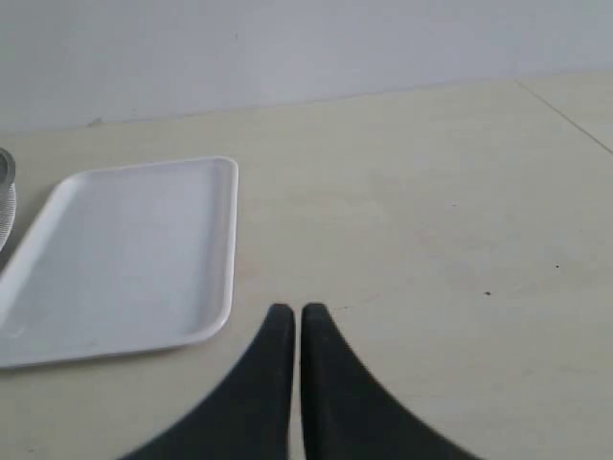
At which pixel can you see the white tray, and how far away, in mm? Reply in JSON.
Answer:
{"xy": [124, 250], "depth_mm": 427}

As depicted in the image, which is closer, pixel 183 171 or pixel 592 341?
pixel 592 341

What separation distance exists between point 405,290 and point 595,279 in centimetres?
13.9

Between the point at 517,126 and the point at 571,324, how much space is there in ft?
1.026

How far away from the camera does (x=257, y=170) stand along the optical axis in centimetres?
53.0

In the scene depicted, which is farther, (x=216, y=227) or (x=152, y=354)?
(x=216, y=227)

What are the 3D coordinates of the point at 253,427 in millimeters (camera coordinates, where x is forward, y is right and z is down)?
(66, -7, 30)

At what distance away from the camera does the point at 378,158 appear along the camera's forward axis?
529mm

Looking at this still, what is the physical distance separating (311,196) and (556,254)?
222 mm

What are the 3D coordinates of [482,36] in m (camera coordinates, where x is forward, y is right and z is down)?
(0.638, 0.237, -0.233)

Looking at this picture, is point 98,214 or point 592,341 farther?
point 98,214

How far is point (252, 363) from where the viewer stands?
86 millimetres

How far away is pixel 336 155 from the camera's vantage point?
1.783ft

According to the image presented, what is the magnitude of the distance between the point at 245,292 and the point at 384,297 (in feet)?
0.353

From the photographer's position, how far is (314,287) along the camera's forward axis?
370 millimetres

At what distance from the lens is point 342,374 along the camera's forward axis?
8.3cm

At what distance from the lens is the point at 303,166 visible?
52.9 cm

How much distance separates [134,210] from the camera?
480mm
